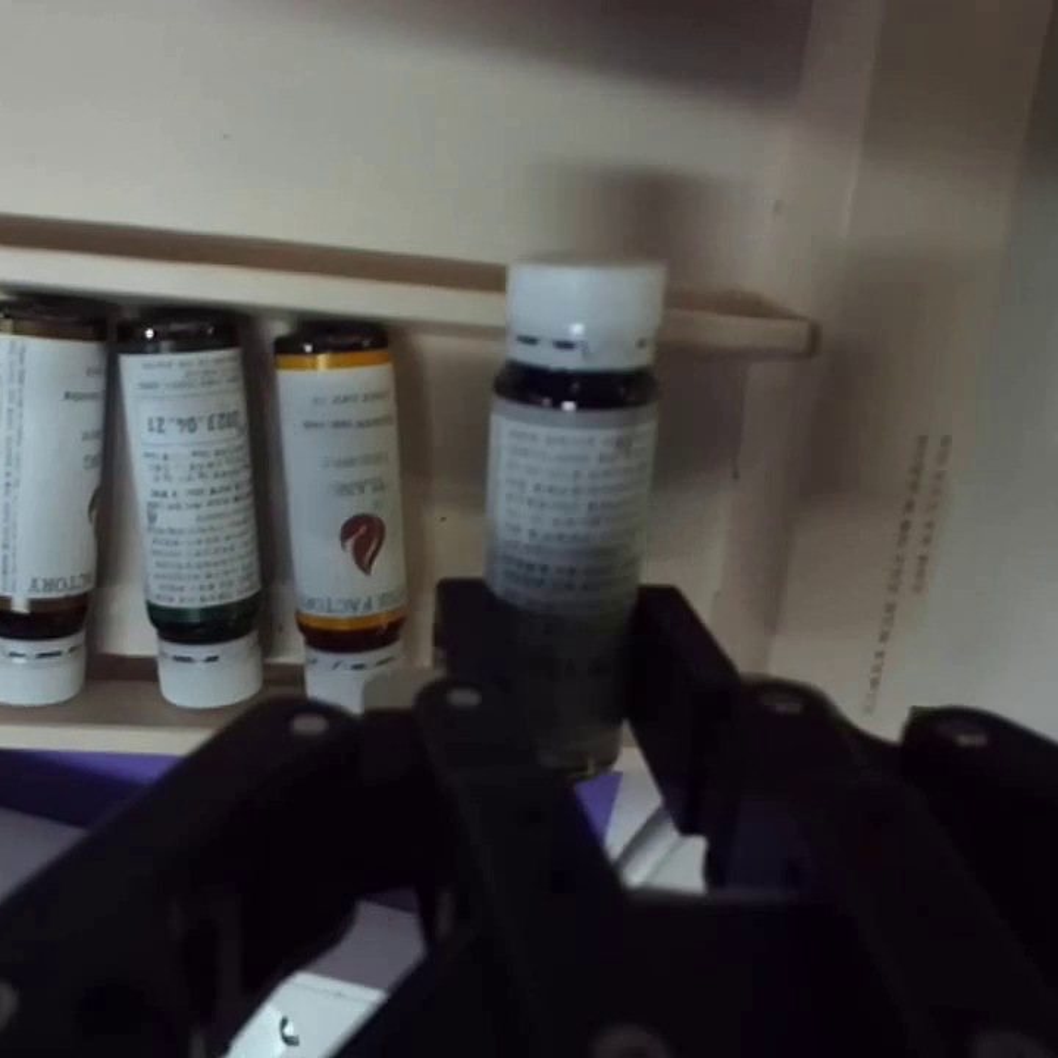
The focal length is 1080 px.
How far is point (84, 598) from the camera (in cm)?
21.8
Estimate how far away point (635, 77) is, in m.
0.223
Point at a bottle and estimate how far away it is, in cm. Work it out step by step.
Position in the image: (328, 354)
Edges: (288, 518), (401, 511)
Span in pixels = √((401 − 288)² + (518 − 511)²) = 113 px
True span ≈ 2.3 cm
Distance = focal length × true span ÷ span in pixels = 1080 × 2.3 ÷ 113 = 22.0 cm
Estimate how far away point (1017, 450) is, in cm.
26.1
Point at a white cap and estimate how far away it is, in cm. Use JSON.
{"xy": [28, 670], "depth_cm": 21.3}
